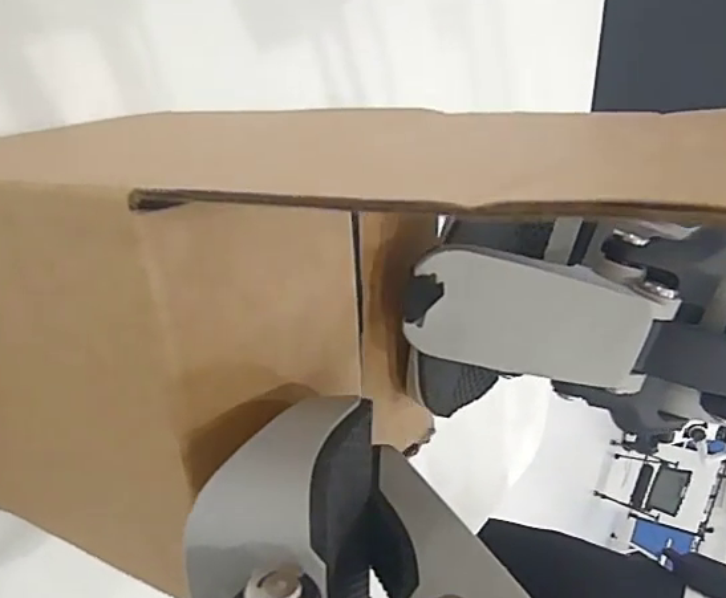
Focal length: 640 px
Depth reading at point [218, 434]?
~10.8 centimetres
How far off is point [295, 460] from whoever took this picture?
~10.1 centimetres
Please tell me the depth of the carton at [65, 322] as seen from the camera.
~10.4 centimetres
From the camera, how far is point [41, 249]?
~10.0 centimetres
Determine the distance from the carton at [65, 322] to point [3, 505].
~7.4 centimetres
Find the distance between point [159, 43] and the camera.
~18.3 centimetres
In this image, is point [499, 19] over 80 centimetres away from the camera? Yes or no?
no
